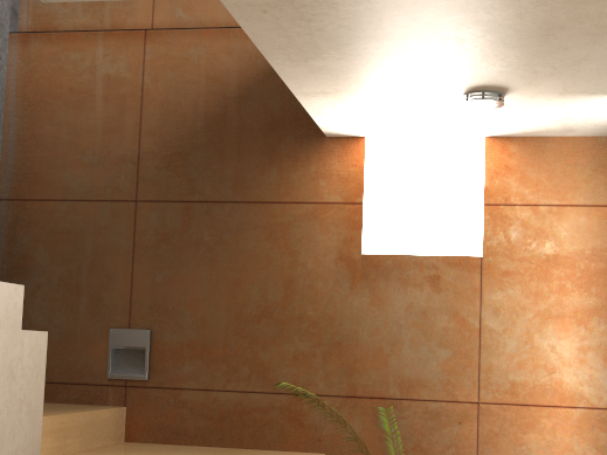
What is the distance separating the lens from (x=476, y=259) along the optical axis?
16.8 feet

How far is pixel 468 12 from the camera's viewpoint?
335 cm

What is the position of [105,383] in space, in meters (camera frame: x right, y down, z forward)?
(-1.03, 0.81, 5.38)

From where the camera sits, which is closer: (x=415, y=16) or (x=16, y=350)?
(x=415, y=16)

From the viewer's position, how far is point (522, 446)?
495cm

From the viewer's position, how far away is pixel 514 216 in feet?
16.7

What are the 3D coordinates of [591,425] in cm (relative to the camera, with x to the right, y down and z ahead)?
(136, 94, 490)

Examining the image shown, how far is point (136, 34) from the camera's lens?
18.4ft

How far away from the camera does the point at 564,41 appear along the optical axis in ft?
11.9

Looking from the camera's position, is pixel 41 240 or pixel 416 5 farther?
pixel 41 240

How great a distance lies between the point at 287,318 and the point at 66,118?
1636mm

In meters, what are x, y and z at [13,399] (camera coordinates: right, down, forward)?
(-1.15, 0.68, 4.11)

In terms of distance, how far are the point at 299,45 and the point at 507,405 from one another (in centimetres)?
218

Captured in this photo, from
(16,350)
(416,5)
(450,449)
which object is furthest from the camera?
(450,449)

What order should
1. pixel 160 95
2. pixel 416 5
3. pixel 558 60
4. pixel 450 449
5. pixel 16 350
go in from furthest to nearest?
pixel 160 95 > pixel 450 449 > pixel 16 350 > pixel 558 60 > pixel 416 5

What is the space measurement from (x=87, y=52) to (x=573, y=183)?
8.72 feet

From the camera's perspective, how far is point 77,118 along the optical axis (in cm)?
560

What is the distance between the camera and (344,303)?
5.20m

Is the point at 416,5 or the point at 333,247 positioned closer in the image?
the point at 416,5

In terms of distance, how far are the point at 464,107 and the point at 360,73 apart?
1.88 ft

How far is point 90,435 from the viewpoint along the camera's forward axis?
489cm

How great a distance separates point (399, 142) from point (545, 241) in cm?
92

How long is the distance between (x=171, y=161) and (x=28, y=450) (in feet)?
5.95
